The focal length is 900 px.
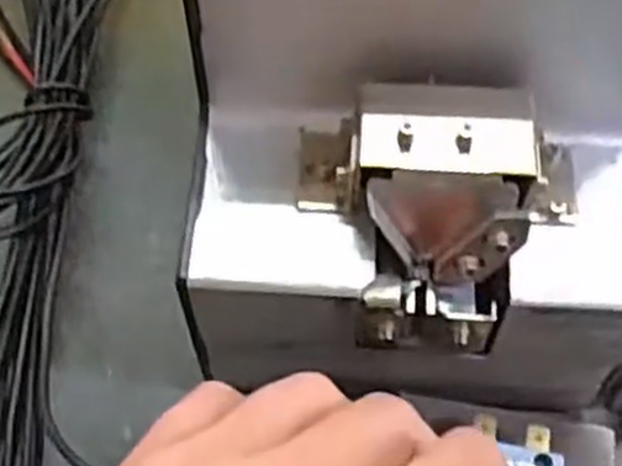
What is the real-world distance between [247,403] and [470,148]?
8.4cm

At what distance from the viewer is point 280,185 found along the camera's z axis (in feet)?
0.815

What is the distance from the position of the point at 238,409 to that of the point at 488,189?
0.271 feet

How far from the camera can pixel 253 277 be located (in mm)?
237

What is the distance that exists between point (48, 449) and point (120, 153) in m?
0.123

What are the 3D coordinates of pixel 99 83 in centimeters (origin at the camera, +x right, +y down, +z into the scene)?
(-8.4, -5.9, 35.9)

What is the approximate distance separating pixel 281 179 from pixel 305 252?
0.074 ft

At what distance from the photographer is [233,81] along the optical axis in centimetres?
26.1

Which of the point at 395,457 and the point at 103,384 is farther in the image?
the point at 103,384

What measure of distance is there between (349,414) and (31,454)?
0.381 feet

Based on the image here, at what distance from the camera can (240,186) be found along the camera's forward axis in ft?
0.816

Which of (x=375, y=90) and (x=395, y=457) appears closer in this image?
(x=395, y=457)

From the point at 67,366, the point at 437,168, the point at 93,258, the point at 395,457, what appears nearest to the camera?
the point at 395,457

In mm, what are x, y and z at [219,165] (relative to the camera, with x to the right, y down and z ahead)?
(-26, -19, 253)

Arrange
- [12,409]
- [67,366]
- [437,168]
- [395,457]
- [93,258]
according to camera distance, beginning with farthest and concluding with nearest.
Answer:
[93,258], [67,366], [12,409], [437,168], [395,457]

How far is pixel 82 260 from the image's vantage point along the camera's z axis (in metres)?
0.331

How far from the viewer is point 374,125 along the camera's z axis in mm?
229

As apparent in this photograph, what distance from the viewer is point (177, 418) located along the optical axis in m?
0.218

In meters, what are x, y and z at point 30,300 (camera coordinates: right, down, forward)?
(-0.090, 0.022, 0.289)

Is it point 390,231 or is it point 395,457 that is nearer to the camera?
point 395,457

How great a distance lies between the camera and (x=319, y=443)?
202mm

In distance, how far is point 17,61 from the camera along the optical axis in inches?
14.54

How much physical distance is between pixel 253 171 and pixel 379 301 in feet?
0.167
